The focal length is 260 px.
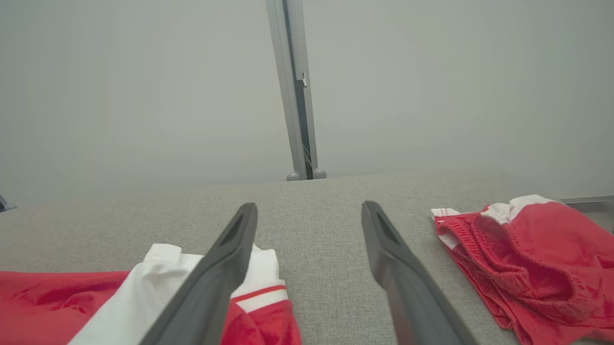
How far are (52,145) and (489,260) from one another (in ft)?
3.391

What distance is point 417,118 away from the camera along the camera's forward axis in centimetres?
68.3

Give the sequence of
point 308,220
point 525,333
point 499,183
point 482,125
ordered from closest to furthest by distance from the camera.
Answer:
1. point 525,333
2. point 308,220
3. point 499,183
4. point 482,125

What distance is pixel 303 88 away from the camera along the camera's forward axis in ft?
2.180

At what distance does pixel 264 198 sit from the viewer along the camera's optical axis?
40.7cm

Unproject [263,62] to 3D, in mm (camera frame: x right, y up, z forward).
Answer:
(-104, 261, 631)

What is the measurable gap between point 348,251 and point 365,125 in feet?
1.583

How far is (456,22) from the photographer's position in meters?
0.581

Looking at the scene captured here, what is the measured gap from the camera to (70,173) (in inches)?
30.16

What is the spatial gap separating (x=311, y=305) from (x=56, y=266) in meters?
0.324

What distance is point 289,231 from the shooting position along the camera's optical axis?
32.1 centimetres

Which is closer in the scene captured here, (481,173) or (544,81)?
(481,173)

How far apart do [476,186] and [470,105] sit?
371 mm

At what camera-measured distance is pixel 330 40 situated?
0.609m

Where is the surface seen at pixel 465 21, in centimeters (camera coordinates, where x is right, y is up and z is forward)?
(35.0, 33.4, 58.0)

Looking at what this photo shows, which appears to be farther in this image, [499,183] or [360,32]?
[360,32]

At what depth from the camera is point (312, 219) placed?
341 millimetres

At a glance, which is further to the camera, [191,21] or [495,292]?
[191,21]

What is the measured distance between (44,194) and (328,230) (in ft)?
3.251

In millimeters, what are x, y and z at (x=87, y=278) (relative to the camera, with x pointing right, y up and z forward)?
(-211, -102, 237)

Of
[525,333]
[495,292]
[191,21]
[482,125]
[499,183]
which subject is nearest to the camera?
[525,333]

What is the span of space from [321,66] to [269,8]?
0.165 m

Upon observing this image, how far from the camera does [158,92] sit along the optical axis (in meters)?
0.662
